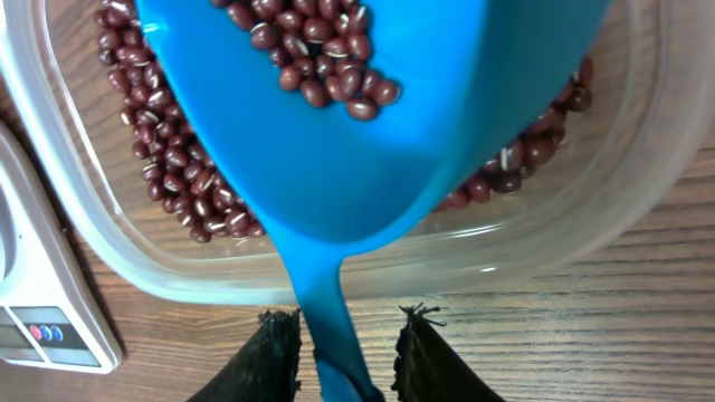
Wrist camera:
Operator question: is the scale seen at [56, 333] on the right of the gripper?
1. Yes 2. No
2

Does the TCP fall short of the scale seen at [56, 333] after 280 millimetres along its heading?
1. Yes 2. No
2

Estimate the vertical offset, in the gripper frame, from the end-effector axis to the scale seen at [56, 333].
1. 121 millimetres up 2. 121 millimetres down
2

